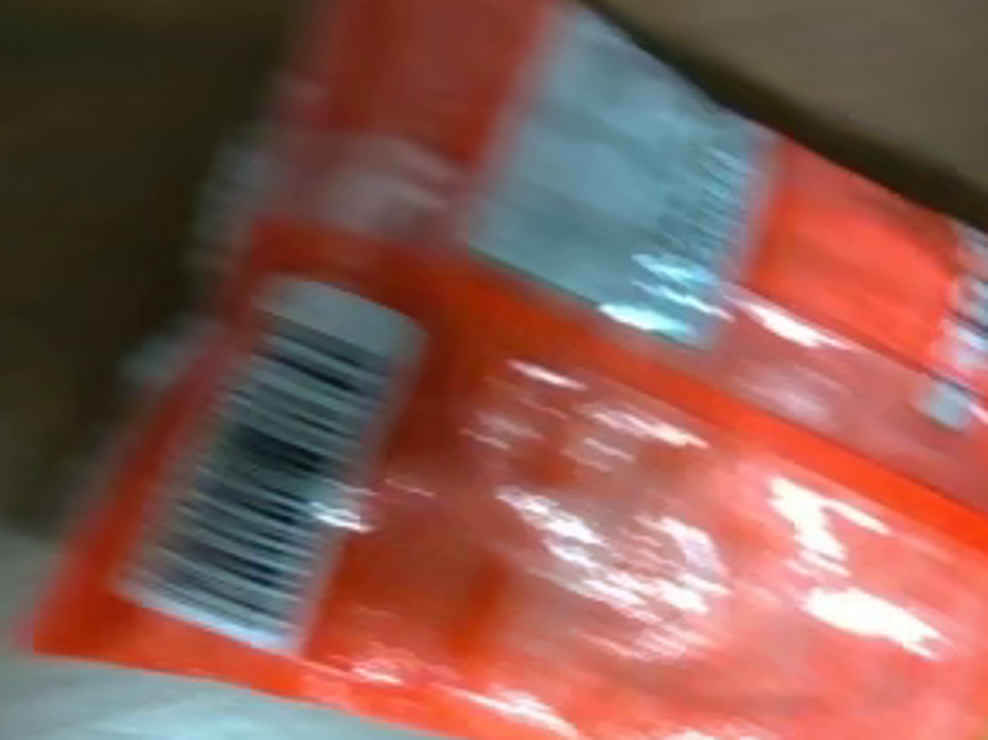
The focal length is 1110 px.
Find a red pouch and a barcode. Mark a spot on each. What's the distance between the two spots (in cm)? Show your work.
Red pouch: pixel (667, 476), depth ≈ 13.0 cm
Barcode: pixel (239, 555), depth ≈ 12.8 cm
Gap in the image plane ≈ 5.1 cm
Depth gap = 13.0 − 12.8 = 0.2 cm
Straight-line distance = √(gap in the image plane² + depth gap²) = √(5.1² + 0.2²) = 5.1 cm
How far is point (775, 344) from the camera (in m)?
0.134
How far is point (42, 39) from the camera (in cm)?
14.5
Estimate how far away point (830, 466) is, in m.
0.136
